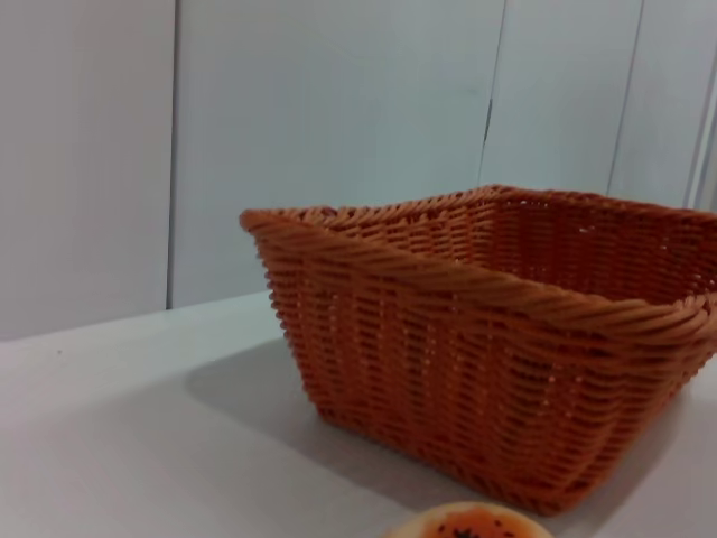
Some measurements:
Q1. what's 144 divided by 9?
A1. 144 divided by 9 is 16.

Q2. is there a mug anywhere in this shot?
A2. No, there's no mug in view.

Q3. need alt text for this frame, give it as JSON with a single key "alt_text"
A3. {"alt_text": "An orange-brown woven basket on a white surface in front of pale panels, with a round item topped with dark specks partly visible at the bottom edge."}

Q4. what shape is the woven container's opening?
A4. roughly rectangular, rounded corners

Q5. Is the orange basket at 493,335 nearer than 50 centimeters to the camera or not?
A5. yep

